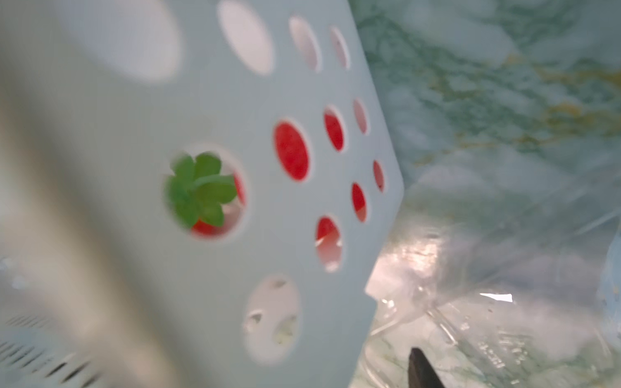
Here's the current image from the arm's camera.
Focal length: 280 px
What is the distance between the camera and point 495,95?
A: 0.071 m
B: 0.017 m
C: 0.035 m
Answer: A
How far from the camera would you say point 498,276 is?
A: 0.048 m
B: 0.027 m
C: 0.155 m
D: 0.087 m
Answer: D
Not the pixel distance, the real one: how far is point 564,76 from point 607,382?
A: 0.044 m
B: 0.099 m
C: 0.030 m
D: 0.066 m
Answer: B
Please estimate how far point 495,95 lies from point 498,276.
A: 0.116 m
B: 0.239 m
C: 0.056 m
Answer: C
